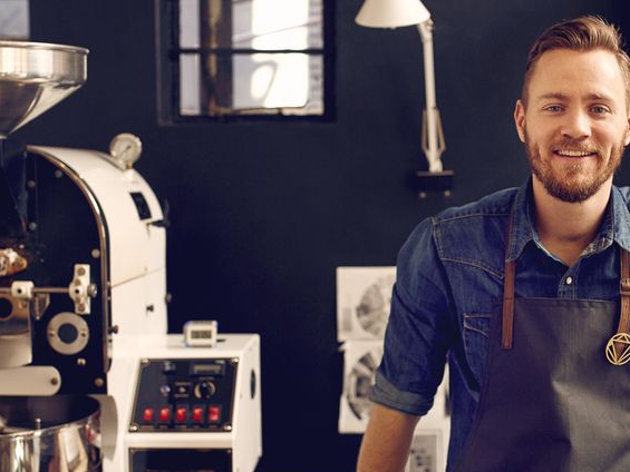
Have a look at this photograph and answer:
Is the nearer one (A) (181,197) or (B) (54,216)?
(B) (54,216)

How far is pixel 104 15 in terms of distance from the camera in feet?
9.88

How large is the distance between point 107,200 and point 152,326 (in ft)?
1.56

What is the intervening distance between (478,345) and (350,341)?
1147 mm

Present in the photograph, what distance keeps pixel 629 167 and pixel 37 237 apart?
67.3 inches

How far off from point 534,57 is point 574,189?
277 millimetres

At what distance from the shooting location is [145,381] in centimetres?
251

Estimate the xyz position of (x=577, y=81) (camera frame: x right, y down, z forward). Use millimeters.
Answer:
(492, -291, 1770)

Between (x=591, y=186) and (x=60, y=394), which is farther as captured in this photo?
(x=60, y=394)

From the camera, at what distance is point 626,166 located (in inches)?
112

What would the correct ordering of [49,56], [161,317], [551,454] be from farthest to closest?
[161,317], [49,56], [551,454]

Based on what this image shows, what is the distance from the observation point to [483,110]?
9.50 feet

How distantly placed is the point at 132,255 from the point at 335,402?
869 mm

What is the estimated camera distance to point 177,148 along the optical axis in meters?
3.01

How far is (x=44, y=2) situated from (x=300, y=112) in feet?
2.78

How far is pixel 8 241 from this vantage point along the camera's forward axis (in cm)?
225

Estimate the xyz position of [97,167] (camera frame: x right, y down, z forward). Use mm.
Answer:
(-540, -171, 2447)

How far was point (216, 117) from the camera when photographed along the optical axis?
3.09 metres

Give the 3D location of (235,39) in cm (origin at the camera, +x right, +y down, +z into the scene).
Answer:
(-26, -65, 320)

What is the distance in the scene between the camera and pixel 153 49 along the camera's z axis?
3008 millimetres

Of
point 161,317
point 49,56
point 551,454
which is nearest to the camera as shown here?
point 551,454

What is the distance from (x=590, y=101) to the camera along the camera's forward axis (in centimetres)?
177

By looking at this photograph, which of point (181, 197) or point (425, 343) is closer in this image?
point (425, 343)
